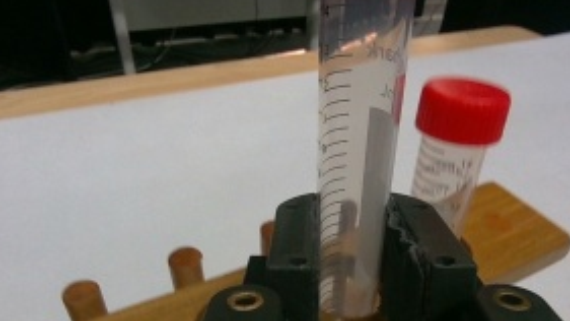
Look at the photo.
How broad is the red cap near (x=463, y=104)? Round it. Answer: The physical width of the red cap near (x=463, y=104) comes out to 2 centimetres.
